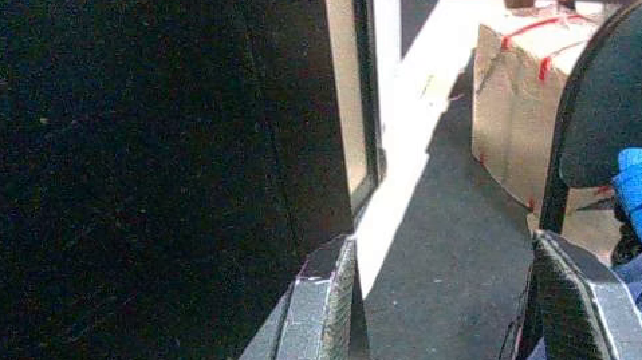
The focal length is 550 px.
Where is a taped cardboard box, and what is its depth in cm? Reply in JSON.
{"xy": [526, 94], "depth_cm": 105.6}
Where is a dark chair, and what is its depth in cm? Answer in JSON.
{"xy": [626, 80], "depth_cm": 43.0}
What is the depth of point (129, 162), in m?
0.183
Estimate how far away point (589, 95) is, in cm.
43.5
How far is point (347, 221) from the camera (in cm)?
44.3
